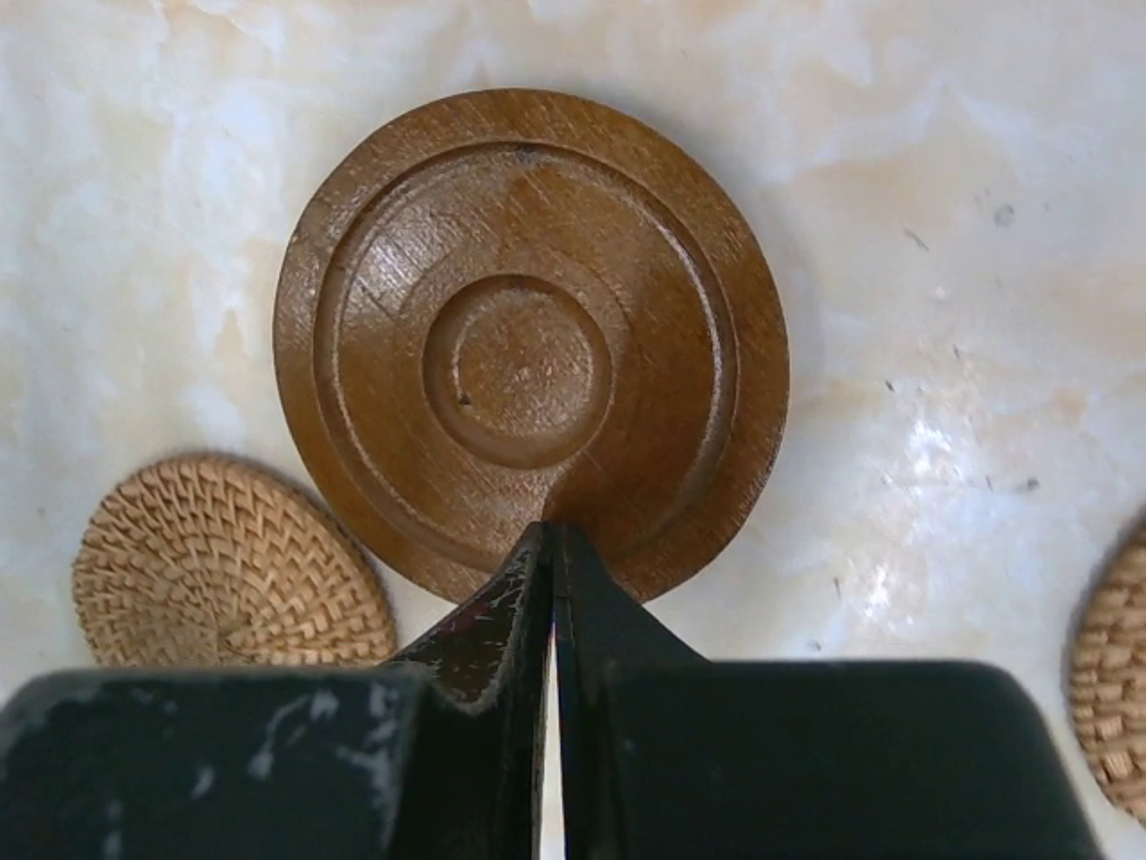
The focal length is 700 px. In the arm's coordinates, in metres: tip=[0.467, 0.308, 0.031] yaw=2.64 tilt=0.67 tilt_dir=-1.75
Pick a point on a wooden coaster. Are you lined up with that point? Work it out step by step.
Wooden coaster: at (530, 323)
Where the gripper would land if lowered vertically: (568, 512)
Error right in the picture ≈ -0.005 m
Error up in the picture ≈ 0.043 m
Picture right, in the arm's axes = (cos(yaw), sin(yaw)) = (cos(2.64), sin(2.64)) = (-0.877, 0.481)
Picture up, in the arm's axes = (-sin(yaw), cos(yaw)) = (-0.481, -0.877)
Move = error right * picture right + error up * picture up = -0.005 * (-0.877, 0.481) + 0.043 * (-0.481, -0.877) = (-0.016, -0.040) m
New position = tip + move = (0.467, 0.308) + (-0.016, -0.040) = (0.451, 0.268) m
Distance to move = sqrt((-0.016)^2 + (-0.040)^2) = 0.043 m
Lined up (within 0.02 m)? 0.043 >= 0.02, so no
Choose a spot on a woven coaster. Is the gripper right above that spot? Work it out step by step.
Woven coaster: at (208, 565)
Where the gripper would land if lowered vertically: (568, 512)
Error right in the picture ≈ -0.096 m
Error up in the picture ≈ -0.023 m
Picture right, in the arm's axes = (cos(yaw), sin(yaw)) = (cos(2.64), sin(2.64)) = (-0.877, 0.481)
Picture up, in the arm's axes = (-sin(yaw), cos(yaw)) = (-0.481, -0.877)
Move = error right * picture right + error up * picture up = -0.096 * (-0.877, 0.481) + (-0.023) * (-0.481, -0.877) = (0.095, -0.026) m
New position = tip + move = (0.467, 0.308) + (0.095, -0.026) = (0.562, 0.282) m
Distance to move = sqrt(0.095^2 + (-0.026)^2) = 0.098 m
Lined up (within 0.02 m)? 0.098 >= 0.02, so no
